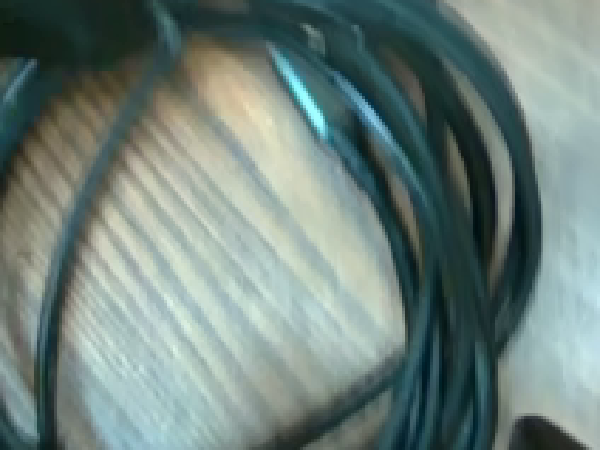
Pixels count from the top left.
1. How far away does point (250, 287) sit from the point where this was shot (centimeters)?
The camera is 20.9 centimeters from point (250, 287).
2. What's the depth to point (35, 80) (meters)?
Looks like 0.217 meters.
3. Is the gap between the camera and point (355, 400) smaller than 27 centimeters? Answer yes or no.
yes
